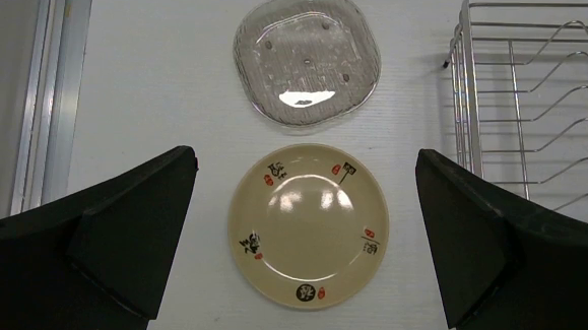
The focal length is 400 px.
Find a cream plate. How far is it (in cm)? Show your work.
Pixel: (308, 219)
Edges: (308, 144), (308, 308)
Span in pixels = 308 - 144 = 164 px
Actual span ~ 15.2 cm
Depth = focal length * actual span / span in pixels = 400 * 15.2 / 164 = 37.1 cm
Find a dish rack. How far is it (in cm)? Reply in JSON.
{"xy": [546, 60], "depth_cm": 43.6}
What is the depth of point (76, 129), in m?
0.409
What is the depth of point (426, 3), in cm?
44.8
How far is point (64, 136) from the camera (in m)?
0.441
